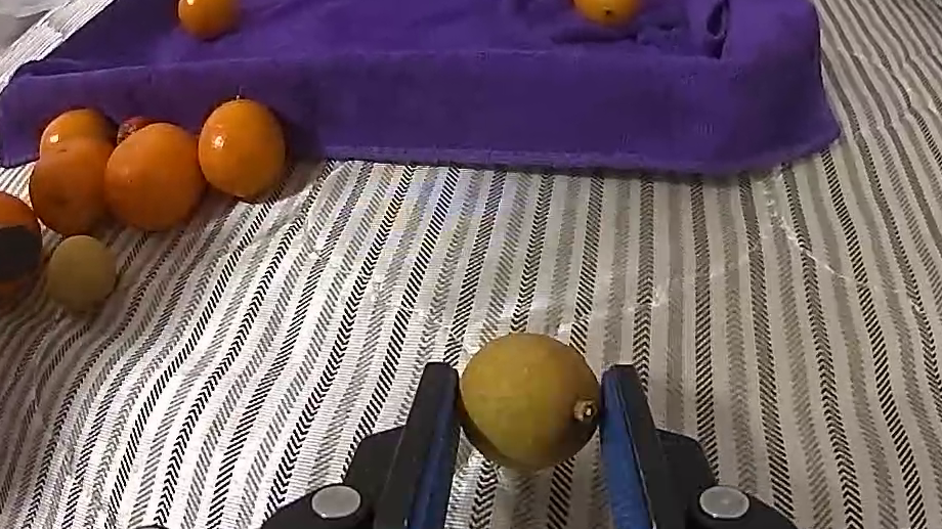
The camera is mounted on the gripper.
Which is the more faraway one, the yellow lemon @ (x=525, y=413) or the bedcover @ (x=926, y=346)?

bedcover

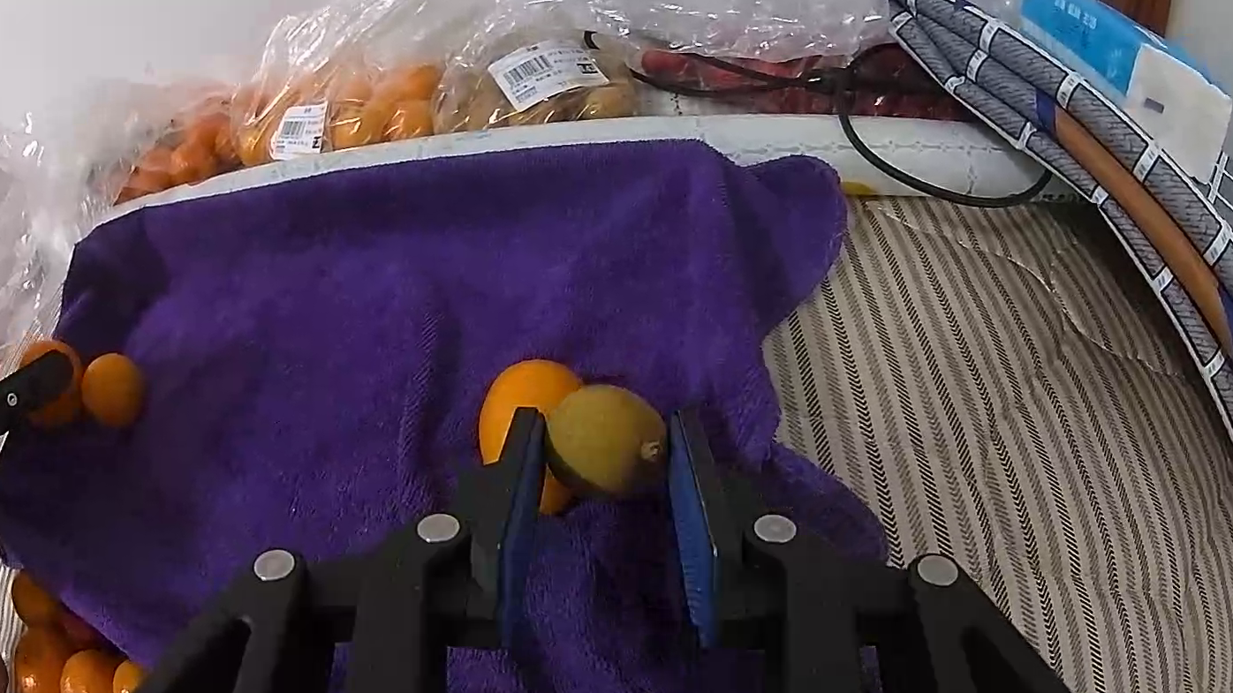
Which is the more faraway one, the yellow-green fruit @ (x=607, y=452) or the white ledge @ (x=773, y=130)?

white ledge

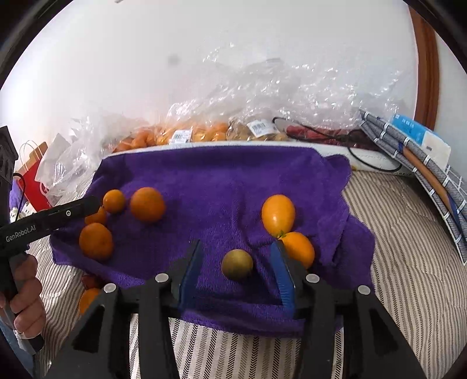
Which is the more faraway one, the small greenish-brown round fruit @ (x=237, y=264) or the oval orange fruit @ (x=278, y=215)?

oval orange fruit

